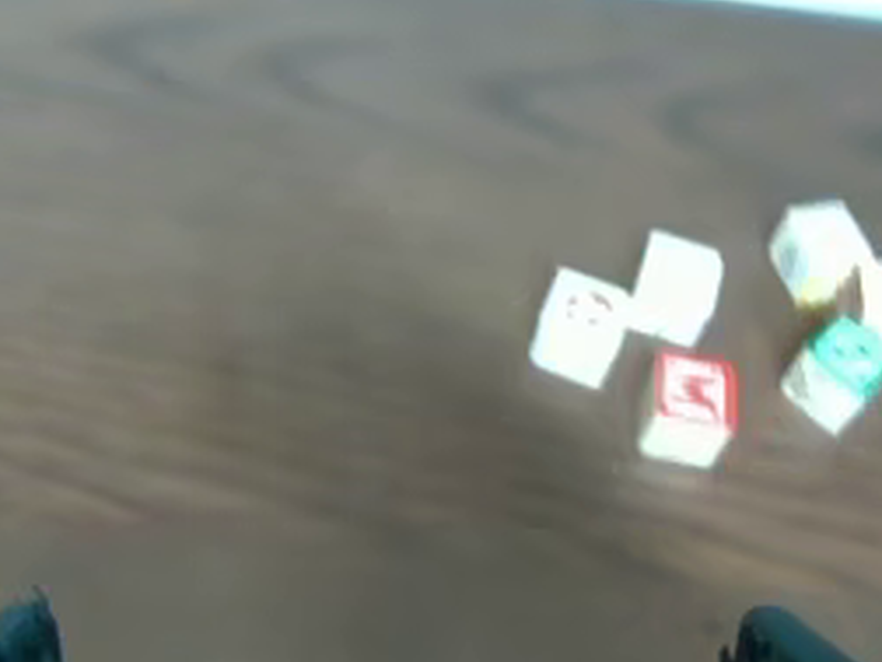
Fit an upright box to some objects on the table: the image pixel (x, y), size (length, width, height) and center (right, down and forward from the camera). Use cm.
- small white cube: [691, 418], [3.5, 3.3, 3.1], [9.6, 3.4, 45.8] cm
- small white cube: [582, 320], [3.4, 3.3, 3.1], [5.7, 0.1, 47.4] cm
- small white cube: [677, 285], [3.5, 3.4, 3.1], [9.8, -1.5, 49.2] cm
- small white cube: [817, 246], [3.9, 3.1, 3.0], [16.8, -3.1, 51.4] cm

